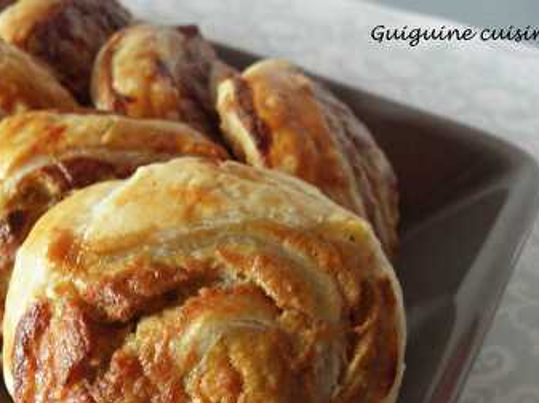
From the viewpoint of this photo, the baked pastry roll at pixel column 205, row 341 is 182 millimetres away.
